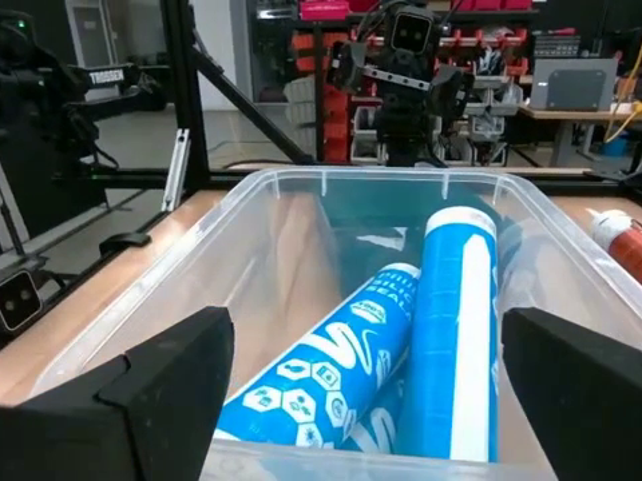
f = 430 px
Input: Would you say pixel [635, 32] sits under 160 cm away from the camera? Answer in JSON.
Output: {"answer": false}
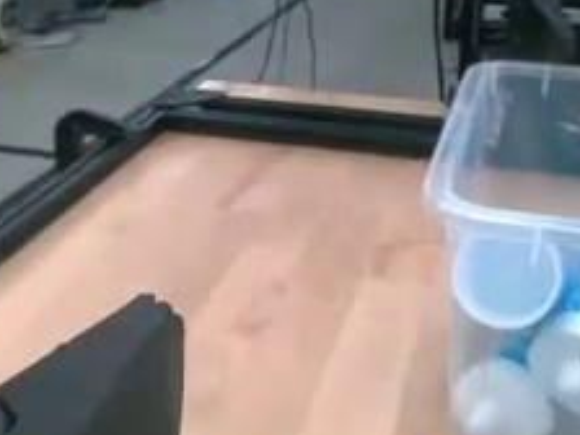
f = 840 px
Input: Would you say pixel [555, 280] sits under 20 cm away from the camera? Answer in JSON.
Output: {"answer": false}
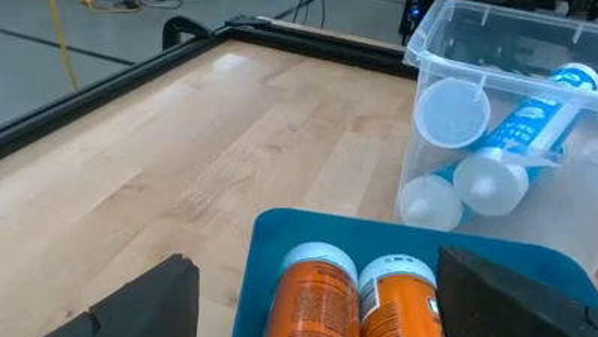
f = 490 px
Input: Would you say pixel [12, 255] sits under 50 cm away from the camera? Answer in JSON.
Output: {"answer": true}
